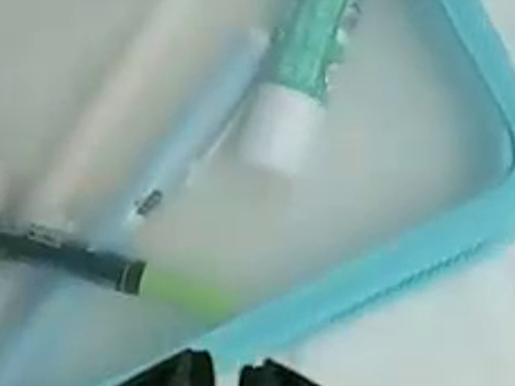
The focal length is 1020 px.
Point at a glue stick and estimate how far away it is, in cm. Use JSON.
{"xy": [287, 107], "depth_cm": 29.8}
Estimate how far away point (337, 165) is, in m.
0.295
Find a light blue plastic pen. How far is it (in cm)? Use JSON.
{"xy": [213, 107], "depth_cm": 30.0}
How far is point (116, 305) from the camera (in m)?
0.294
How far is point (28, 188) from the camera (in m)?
0.302
